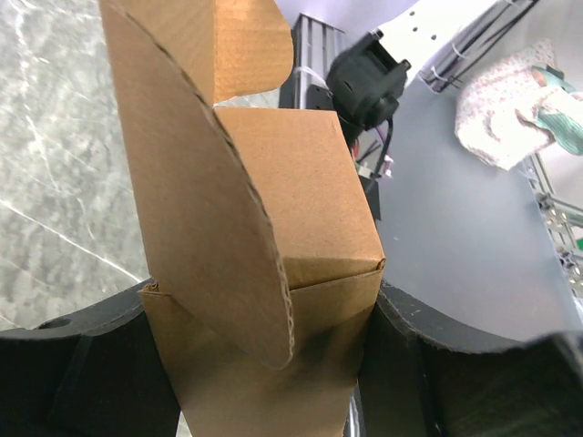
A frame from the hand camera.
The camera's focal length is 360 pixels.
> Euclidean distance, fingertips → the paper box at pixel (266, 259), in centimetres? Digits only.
7.9
